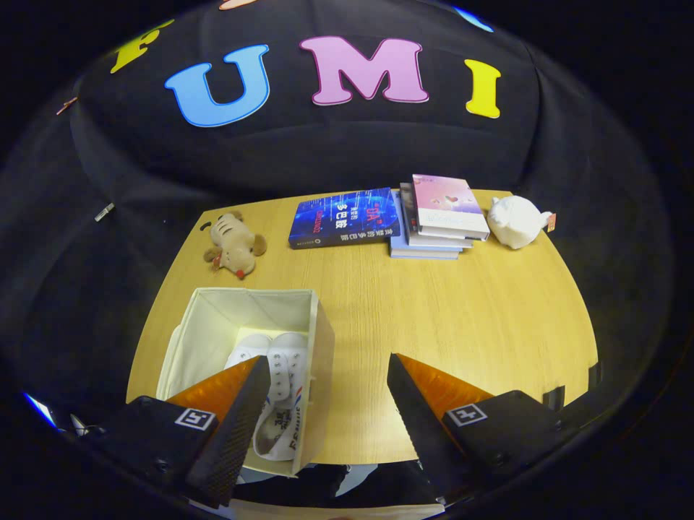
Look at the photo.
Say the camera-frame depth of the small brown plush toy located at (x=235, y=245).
Approximately 54.0 cm.
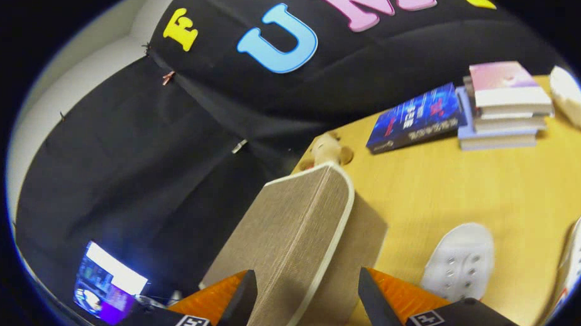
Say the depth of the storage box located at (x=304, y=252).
Approximately 20.4 cm.
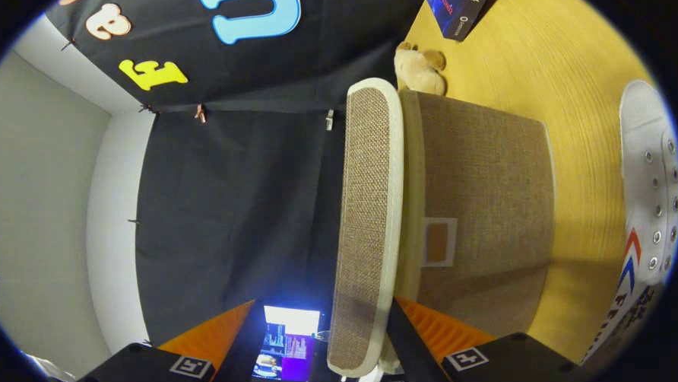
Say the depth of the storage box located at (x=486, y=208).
Approximately 15.6 cm.
